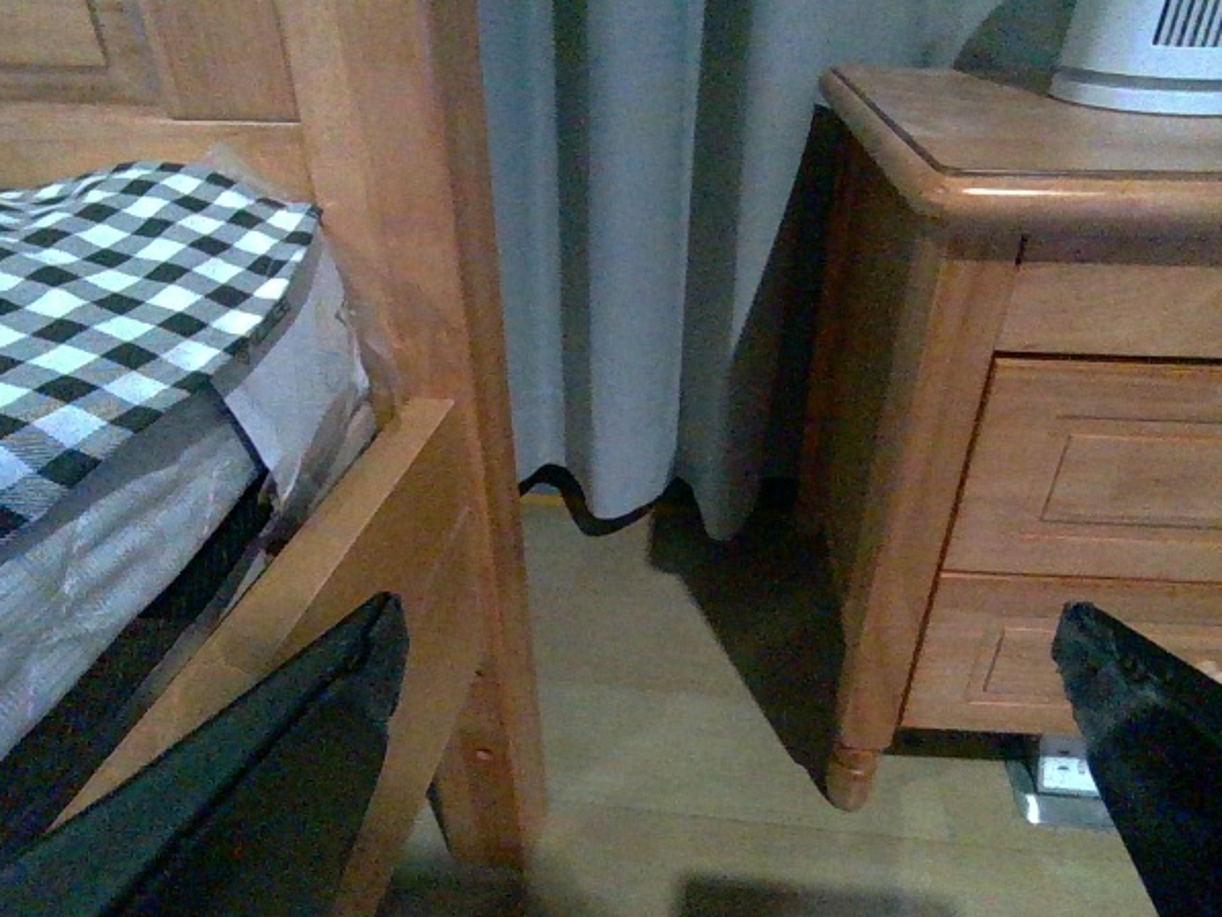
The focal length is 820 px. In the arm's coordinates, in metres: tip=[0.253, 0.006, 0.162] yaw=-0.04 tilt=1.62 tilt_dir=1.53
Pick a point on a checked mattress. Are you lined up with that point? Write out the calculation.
Checked mattress: pixel (123, 285)
Spot straight below the gripper: below the image
Gap right in the image ≈ -0.177 m
Gap up in the image ≈ 0.177 m
Image right, in the arm's axes = (cos(yaw), sin(yaw)) = (cos(-0.04), sin(-0.04)) = (0.999, -0.040)
Image up, in the arm's axes = (-sin(yaw), cos(yaw)) = (0.040, 0.999)
Move = gap right × image right + gap up × image up = -0.177 × (0.999, -0.040) + 0.177 × (0.040, 0.999) = (-0.170, 0.184) m
Target = tip + move = (0.253, 0.006) + (-0.170, 0.184) = (0.083, 0.190) m
Distance to move = √((-0.170)² + 0.184²) = 0.251 m
Lined up (within 0.02 m)? 0.251 ≥ 0.02, so no
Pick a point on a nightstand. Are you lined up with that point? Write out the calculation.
Nightstand: pixel (963, 179)
Spot straight below the gripper: below the image
Gap right in the image ≈ 0.128 m
Gap up in the image ≈ 0.292 m
Image right, in the arm's axes = (cos(yaw), sin(yaw)) = (cos(-0.04), sin(-0.04)) = (0.999, -0.040)
Image up, in the arm's axes = (-sin(yaw), cos(yaw)) = (0.040, 0.999)
Move = gap right × image right + gap up × image up = 0.128 × (0.999, -0.040) + 0.292 × (0.040, 0.999) = (0.140, 0.287) m
Target = tip + move = (0.253, 0.006) + (0.140, 0.287) = (0.393, 0.293) m
Distance to move = √(0.140² + 0.287²) = 0.319 m
Lined up (within 0.02 m)? 0.319 ≥ 0.02, so no
